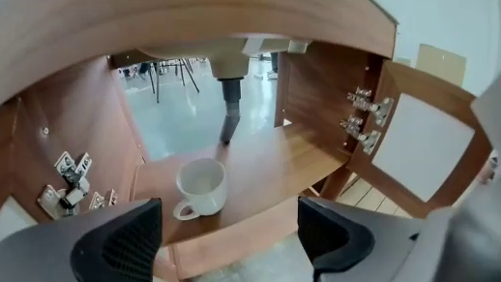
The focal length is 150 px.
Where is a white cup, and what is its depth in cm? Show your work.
Location: (201, 188)
Endpoints: (201, 158), (201, 215)
Apparent size = 215 - 158 = 57 px
Physical size ≈ 9.3 cm
Distance = focal length * physical size / apparent size = 150 * 9.3 / 57 = 24.5 cm
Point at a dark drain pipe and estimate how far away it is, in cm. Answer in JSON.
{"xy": [230, 109], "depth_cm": 30.6}
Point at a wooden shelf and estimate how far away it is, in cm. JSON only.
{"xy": [285, 163], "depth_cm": 33.2}
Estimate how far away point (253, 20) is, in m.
0.08
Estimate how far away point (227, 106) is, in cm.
30.3
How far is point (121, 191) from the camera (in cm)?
22.9
